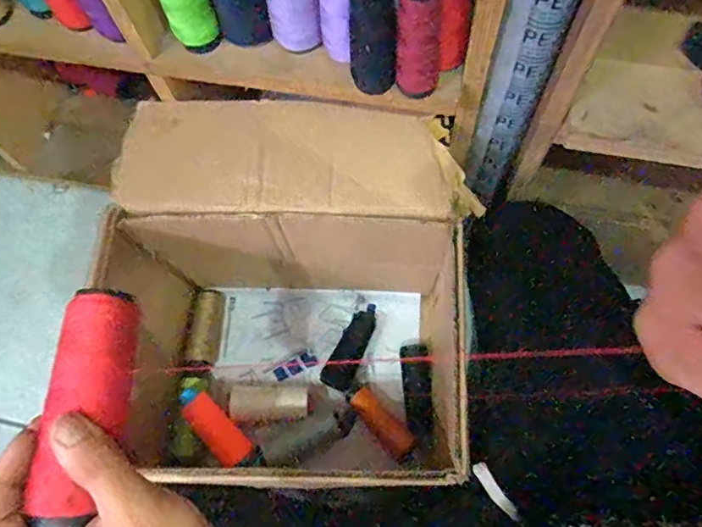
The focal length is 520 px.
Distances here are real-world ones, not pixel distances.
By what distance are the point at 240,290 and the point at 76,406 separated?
1.792ft

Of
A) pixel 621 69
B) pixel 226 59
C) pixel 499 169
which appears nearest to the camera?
pixel 621 69

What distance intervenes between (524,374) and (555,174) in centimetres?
22.8

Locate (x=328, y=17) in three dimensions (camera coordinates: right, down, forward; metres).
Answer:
(-0.020, -0.229, 0.484)

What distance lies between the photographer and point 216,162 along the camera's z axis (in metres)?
0.575

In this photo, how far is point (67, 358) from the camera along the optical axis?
0.273m

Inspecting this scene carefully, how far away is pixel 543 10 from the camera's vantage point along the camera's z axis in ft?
1.391

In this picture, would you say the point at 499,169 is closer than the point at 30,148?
Yes

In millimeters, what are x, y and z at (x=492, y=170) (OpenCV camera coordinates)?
(171, -112, 614)

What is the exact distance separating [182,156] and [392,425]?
1.401ft

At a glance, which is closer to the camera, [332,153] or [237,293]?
[332,153]

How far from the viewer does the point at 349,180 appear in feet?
1.832

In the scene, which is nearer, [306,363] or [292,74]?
[292,74]

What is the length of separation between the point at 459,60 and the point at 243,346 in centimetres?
50.3

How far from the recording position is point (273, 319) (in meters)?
0.793

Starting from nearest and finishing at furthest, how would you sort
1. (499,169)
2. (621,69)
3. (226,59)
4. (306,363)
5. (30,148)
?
(621,69), (226,59), (499,169), (306,363), (30,148)

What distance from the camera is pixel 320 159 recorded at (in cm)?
56.7

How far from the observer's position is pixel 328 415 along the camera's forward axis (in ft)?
2.366

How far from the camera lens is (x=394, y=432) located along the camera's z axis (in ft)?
2.265

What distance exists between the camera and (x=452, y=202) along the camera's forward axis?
54.5 cm

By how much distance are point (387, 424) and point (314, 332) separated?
0.580 feet

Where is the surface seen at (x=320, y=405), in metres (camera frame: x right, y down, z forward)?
(-0.042, 0.198, 0.725)

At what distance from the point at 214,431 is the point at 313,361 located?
0.165m
